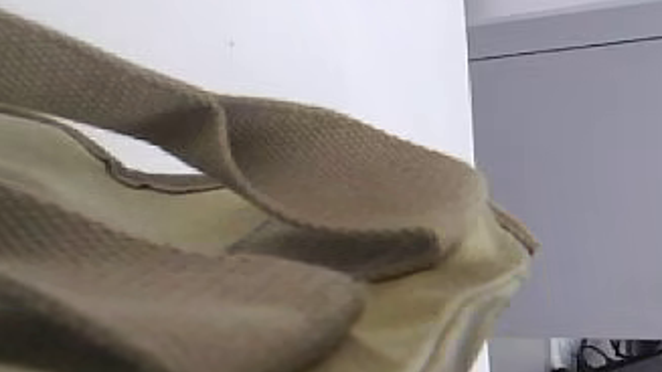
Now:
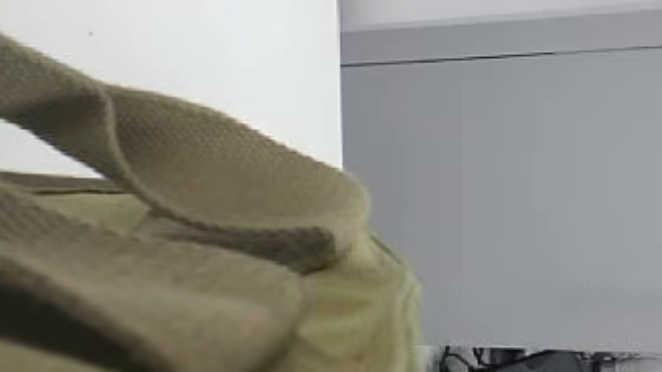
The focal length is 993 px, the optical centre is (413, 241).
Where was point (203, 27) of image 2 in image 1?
[335, 29]
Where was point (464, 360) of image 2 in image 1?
[602, 353]
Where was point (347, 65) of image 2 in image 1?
[476, 60]
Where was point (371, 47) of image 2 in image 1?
[502, 39]
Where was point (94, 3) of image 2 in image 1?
[233, 12]
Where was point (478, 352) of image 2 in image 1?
[615, 344]
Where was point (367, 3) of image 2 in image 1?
out of view
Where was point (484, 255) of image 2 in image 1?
[619, 245]
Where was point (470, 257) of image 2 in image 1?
[605, 247]
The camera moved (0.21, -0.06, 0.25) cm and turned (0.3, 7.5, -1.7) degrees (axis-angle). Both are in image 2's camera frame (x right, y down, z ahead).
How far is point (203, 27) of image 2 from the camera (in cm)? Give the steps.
Same point in image 1: (335, 29)
Lens distortion: small
Corrected for the turn = (335, 29) rotated by (-0.3, -7.5, 1.7) degrees = (209, 26)
Parallax in x = 209 - 203 = 6 px, too small to triangulate
Depth ≈ 50.8 cm
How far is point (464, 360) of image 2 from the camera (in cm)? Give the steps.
Same point in image 1: (602, 353)
Lens distortion: small
Corrected for the turn = (602, 353) rotated by (-0.3, -7.5, 1.7) degrees = (467, 360)
Parallax in x = 467 - 464 = 3 px, too small to triangulate
Depth ≈ 132.8 cm
